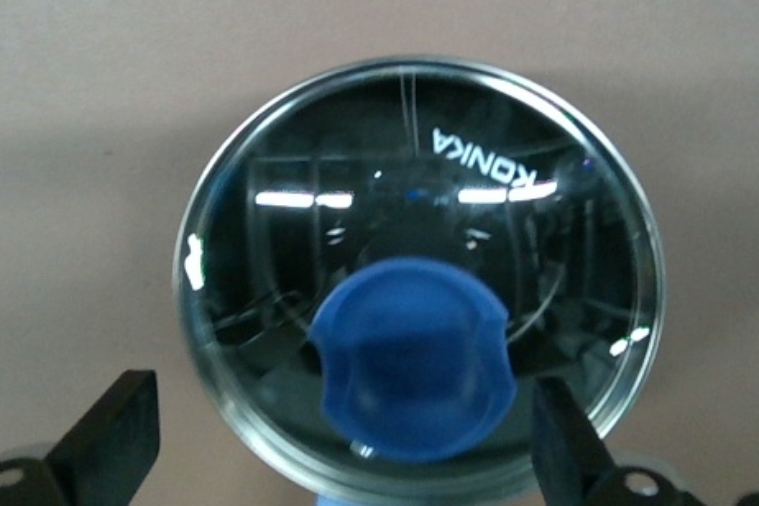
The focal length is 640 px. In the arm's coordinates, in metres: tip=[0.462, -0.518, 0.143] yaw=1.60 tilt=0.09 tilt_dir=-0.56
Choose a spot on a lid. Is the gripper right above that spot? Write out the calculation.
Lid: at (449, 171)
Where the gripper would land: (354, 374)
Offset right in the image ≈ 0.029 m
Offset up in the image ≈ 0.053 m
Image right, in the arm's axes = (cos(yaw), sin(yaw)) = (cos(1.60), sin(1.60)) = (-0.029, 1.000)
Image up, in the arm's axes = (-sin(yaw), cos(yaw)) = (-1.000, -0.029)
Move = offset right × image right + offset up × image up = 0.029 × (-0.029, 1.000) + 0.053 × (-1.000, -0.029) = (-0.054, 0.027) m
Target = tip + move = (0.462, -0.518) + (-0.054, 0.027) = (0.408, -0.491) m
Distance to move = √((-0.054)² + 0.027²) = 0.060 m
Lined up (within 0.02 m)? 0.060 ≥ 0.02, so no
